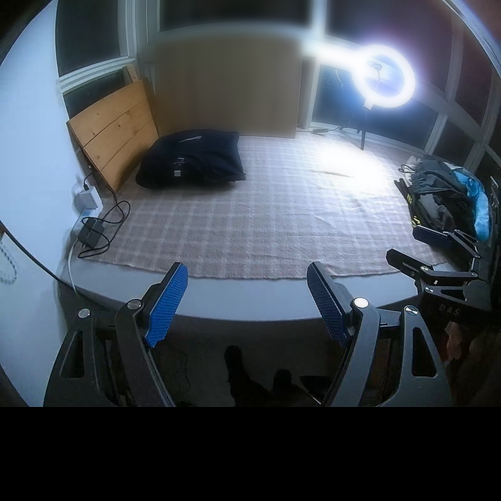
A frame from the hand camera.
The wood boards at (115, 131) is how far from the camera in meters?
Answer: 0.467
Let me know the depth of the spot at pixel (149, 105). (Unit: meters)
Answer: 0.629
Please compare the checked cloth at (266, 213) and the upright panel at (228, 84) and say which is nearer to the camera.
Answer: checked cloth
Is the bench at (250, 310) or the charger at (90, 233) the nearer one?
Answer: bench
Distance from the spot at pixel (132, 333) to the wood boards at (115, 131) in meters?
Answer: 0.636
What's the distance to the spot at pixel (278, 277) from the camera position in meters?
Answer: 0.327
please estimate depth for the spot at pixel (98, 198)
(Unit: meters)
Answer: 0.414
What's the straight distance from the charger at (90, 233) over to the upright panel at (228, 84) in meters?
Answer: 0.646
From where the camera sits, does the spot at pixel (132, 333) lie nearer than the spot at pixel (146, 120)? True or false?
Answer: True
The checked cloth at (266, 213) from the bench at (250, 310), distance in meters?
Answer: 0.216
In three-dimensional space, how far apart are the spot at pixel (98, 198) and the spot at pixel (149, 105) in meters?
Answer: 0.450
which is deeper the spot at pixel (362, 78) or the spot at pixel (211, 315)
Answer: spot at pixel (362, 78)
